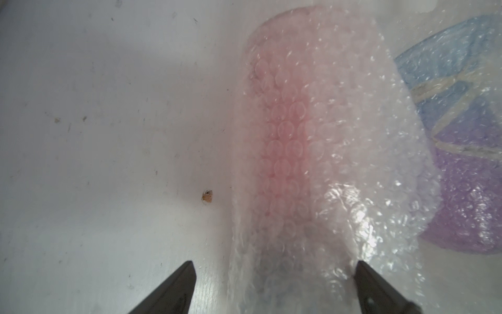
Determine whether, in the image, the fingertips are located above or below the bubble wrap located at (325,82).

Below.

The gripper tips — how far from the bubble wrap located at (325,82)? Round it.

4 in.

